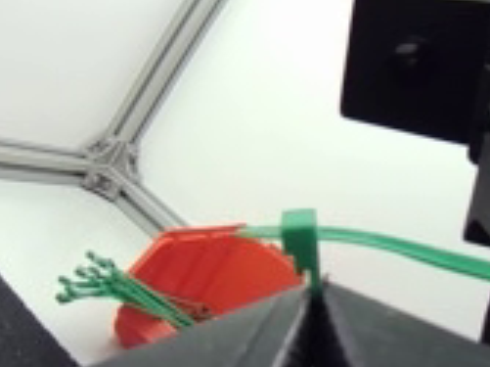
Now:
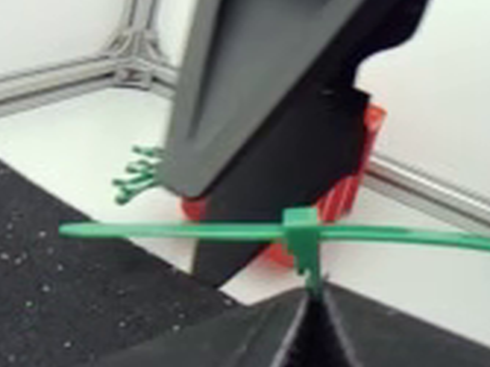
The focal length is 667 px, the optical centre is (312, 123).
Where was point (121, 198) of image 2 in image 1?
[63, 296]
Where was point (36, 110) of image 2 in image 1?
[0, 181]
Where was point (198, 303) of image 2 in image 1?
out of view
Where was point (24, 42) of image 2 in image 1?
[12, 113]
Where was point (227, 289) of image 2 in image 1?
out of view
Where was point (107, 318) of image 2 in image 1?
out of view
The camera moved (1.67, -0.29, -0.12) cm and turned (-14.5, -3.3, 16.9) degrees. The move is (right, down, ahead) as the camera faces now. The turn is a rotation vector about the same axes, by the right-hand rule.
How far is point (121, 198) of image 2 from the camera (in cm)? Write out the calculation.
Match in image 1: (63, 296)
Lens distortion: too large to triangulate
Depth ≈ 50.3 cm
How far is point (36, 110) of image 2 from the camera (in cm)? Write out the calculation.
Match in image 1: (0, 181)
Lens distortion: too large to triangulate
Depth ≈ 79.6 cm
